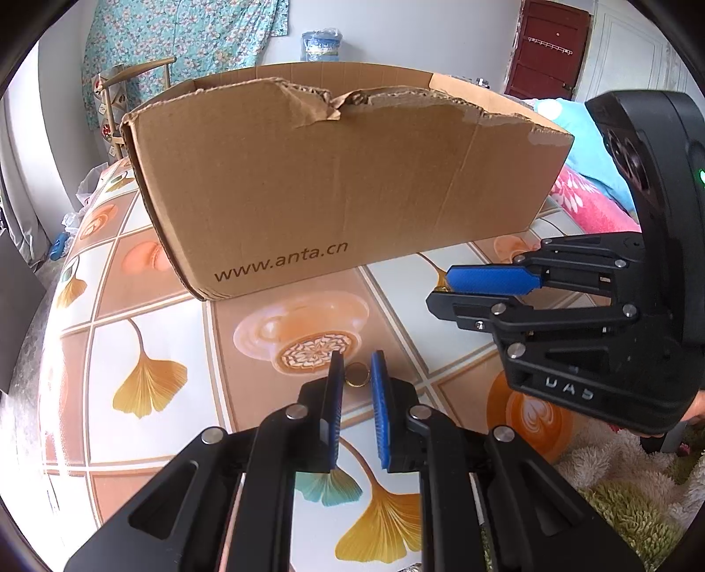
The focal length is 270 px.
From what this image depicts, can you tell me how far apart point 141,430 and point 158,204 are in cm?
10.8

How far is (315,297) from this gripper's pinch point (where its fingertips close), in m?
0.05

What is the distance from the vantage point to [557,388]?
6.8cm

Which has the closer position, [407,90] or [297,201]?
[407,90]

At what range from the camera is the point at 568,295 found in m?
0.18

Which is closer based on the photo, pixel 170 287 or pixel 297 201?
pixel 297 201

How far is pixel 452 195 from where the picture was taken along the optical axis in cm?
15.0

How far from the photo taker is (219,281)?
0.439 ft

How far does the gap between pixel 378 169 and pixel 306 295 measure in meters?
0.08

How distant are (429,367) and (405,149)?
109 millimetres

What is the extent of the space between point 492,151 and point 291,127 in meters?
0.12

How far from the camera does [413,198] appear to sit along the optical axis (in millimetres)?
141

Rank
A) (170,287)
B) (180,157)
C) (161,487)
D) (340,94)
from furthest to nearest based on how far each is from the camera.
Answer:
(340,94)
(170,287)
(180,157)
(161,487)

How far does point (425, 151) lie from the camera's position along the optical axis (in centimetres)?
11.6

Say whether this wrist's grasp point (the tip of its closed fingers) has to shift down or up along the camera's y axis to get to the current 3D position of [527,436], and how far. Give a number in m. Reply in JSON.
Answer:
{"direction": "down", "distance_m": 0.039}

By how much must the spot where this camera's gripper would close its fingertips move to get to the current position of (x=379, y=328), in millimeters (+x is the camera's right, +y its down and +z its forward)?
(14, -18, 15)

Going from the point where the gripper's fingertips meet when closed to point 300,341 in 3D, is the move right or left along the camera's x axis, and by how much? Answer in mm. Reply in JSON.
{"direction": "left", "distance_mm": 27}

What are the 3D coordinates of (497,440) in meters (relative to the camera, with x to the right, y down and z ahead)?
(0.041, 0.041, 0.061)

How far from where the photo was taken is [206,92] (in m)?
0.06

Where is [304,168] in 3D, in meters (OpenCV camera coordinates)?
(-0.020, -0.054, 0.103)

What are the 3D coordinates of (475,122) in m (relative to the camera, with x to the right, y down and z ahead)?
(0.063, -0.090, 0.108)

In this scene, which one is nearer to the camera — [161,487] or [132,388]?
[161,487]

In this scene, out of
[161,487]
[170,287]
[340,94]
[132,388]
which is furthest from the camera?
[340,94]

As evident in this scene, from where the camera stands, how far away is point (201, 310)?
0.14m

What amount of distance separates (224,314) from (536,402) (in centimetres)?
18.6

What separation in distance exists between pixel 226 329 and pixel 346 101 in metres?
0.12

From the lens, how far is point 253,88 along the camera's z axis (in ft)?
0.22
